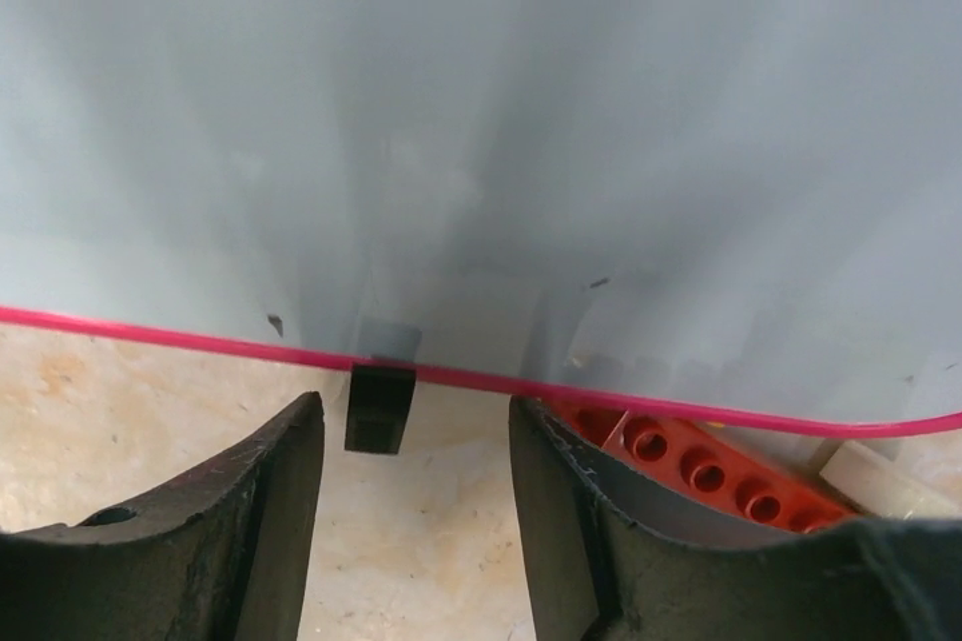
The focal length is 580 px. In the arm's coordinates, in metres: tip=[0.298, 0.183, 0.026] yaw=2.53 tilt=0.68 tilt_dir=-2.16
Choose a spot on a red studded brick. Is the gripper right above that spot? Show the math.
Red studded brick: pixel (696, 469)
Going straight down, the gripper lands at: (418, 398)
Offset right in the image ≈ 0.073 m
Offset up in the image ≈ -0.017 m
Image right, in the arm's axes = (cos(yaw), sin(yaw)) = (cos(2.53), sin(2.53)) = (-0.819, 0.574)
Image up, in the arm's axes = (-sin(yaw), cos(yaw)) = (-0.574, -0.819)
Move = offset right * image right + offset up * image up = 0.073 * (-0.819, 0.574) + (-0.017) * (-0.574, -0.819) = (-0.050, 0.056) m
New position = tip + move = (0.298, 0.183) + (-0.050, 0.056) = (0.248, 0.239) m
Length of the move = sqrt((-0.050)^2 + 0.056^2) = 0.075 m
Lined up (within 0.02 m)? 0.075 >= 0.02, so no
